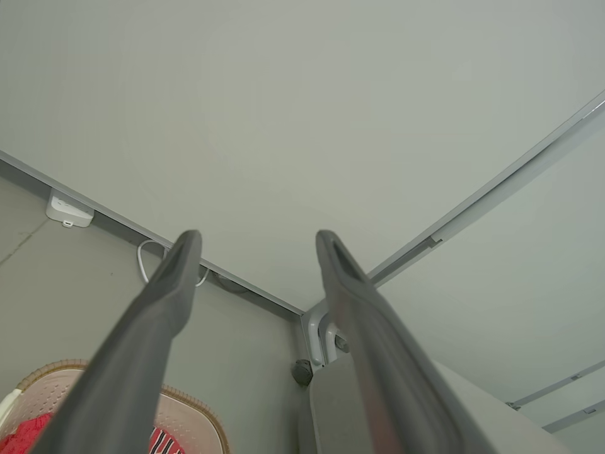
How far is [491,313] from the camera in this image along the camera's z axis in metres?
1.062

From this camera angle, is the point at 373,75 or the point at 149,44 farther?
the point at 373,75

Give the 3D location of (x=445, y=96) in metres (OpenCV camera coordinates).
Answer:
(0.278, -0.255, 0.617)

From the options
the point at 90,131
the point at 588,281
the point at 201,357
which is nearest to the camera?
the point at 90,131

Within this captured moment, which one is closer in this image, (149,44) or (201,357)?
(149,44)

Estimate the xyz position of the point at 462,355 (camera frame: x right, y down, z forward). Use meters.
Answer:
(0.593, 0.476, 1.203)

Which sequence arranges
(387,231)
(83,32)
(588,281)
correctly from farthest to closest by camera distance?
(588,281) > (387,231) > (83,32)

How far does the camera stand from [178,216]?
68.9 cm

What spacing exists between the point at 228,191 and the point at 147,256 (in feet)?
0.943

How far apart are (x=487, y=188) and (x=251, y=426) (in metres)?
0.764

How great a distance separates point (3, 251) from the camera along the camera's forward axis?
504 millimetres

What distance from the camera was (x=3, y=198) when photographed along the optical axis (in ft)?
1.842

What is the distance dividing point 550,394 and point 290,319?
129.8cm

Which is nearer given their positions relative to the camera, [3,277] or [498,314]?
[3,277]

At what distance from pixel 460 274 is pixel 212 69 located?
84.7 centimetres

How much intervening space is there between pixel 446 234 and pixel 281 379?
572mm

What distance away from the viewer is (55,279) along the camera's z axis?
1.788 feet

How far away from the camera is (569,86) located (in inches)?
25.10

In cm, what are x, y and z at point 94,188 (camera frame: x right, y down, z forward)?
(-45.2, -8.3, 61.8)

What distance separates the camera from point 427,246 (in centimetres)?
85.4

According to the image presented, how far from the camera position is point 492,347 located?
1.197m

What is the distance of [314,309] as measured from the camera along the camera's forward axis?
943 millimetres

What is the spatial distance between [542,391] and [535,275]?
876 mm
